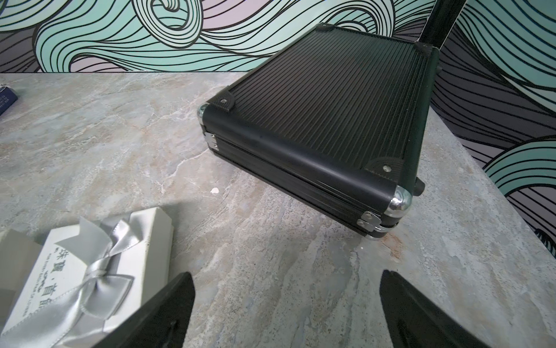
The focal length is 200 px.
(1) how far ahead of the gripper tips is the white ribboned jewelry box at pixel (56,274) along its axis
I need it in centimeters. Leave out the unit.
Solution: 1.9
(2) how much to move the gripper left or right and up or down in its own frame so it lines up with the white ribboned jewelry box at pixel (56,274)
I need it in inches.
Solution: 5.6 left, 0.8 down
